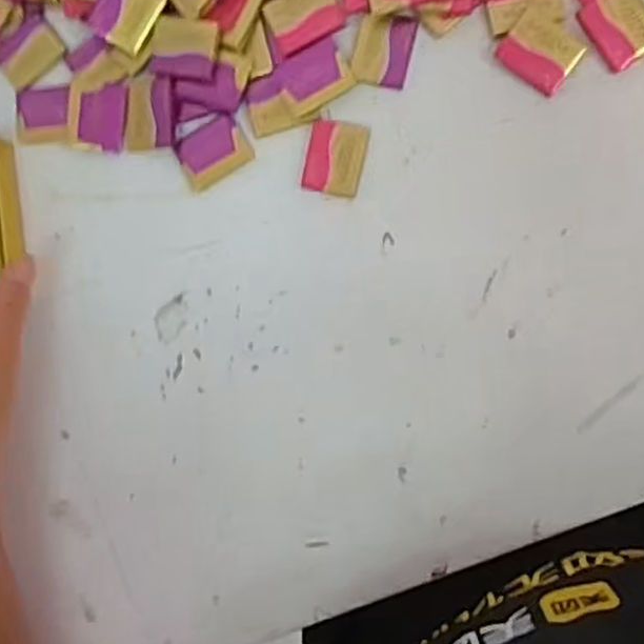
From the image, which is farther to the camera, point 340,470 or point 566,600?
point 340,470

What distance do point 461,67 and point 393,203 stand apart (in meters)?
0.083

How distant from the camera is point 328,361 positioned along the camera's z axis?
1.368ft

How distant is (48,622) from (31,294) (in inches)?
7.61

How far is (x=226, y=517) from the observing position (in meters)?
0.425

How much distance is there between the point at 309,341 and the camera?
1.376 feet

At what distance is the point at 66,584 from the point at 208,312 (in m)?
0.183

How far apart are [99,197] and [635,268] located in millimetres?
308

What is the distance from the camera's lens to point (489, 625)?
34.7 centimetres

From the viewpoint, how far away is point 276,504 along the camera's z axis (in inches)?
16.55

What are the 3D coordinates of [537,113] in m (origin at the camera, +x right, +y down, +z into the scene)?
(0.118, -0.114, 0.401)

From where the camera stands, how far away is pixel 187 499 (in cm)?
43.1

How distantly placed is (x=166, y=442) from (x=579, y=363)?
9.37 inches

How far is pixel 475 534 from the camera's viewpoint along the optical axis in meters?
0.403

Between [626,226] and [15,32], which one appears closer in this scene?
[626,226]

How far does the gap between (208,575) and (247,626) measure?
0.121 feet

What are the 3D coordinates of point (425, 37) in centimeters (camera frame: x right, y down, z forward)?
(5.8, -15.8, 40.9)

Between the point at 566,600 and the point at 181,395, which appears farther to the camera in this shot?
the point at 181,395

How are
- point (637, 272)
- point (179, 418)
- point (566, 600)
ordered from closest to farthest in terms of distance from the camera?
point (566, 600) → point (637, 272) → point (179, 418)

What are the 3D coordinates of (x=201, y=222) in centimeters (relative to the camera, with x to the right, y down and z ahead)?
(-7.0, -5.8, 43.1)

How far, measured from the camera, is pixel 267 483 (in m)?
0.421

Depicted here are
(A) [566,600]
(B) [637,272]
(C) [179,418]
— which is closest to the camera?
(A) [566,600]

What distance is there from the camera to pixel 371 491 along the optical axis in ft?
1.345
